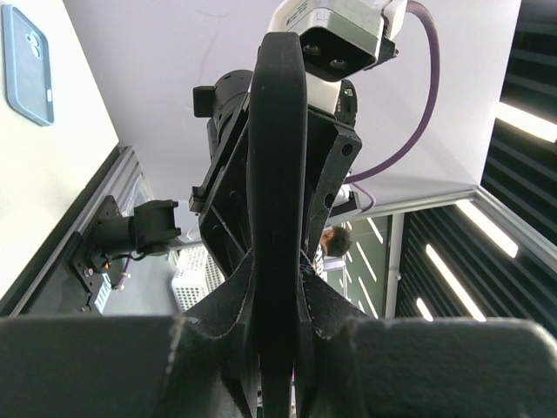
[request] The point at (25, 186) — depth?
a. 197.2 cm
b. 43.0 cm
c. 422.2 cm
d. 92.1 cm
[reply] b.
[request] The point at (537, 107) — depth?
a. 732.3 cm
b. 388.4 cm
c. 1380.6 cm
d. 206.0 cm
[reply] d.
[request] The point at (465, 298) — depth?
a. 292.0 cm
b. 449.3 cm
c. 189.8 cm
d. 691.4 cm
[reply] a.
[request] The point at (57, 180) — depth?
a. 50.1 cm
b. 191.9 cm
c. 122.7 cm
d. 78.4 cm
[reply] a.
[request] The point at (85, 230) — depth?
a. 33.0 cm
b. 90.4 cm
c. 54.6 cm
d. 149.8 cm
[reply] c.
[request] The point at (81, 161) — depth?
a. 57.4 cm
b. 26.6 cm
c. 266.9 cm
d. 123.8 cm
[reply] a.
